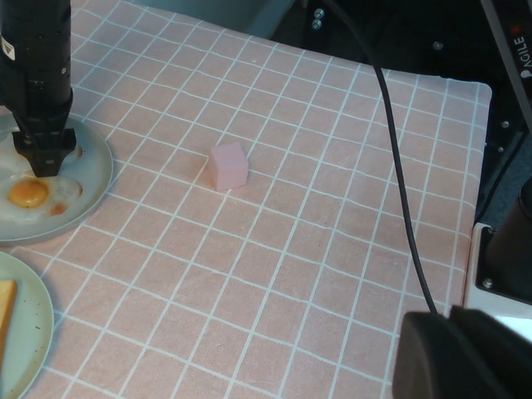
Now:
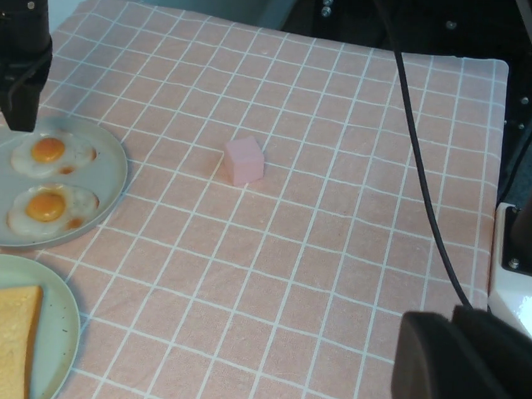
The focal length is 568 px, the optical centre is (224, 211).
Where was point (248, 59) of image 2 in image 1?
[237, 66]
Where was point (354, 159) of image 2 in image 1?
[337, 171]
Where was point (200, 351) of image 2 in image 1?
[175, 355]
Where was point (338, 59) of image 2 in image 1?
[326, 72]
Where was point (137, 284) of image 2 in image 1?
[114, 283]
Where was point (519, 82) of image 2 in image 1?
[500, 106]
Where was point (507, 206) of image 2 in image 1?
[483, 227]
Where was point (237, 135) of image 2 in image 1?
[223, 140]
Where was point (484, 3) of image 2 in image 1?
[471, 27]
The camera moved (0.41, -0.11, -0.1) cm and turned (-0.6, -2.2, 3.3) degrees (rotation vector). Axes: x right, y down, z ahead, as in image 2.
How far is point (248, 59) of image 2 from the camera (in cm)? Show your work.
Match in image 1: (237, 66)
Lens distortion: small
With the camera's turn undone = (237, 66) rotated by (0.6, 2.2, -3.3) degrees = (250, 58)
Parallax in x = 250 - 248 = 2 px, too small to triangulate
Depth by eye ≈ 81.9 cm
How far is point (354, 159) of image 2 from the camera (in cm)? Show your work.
Match in image 1: (337, 171)
Lens distortion: small
With the camera's turn undone = (337, 171) rotated by (0.6, 2.2, -3.3) degrees = (357, 158)
Parallax in x = 357 - 354 = 3 px, too small to triangulate
Depth by eye ≈ 67.9 cm
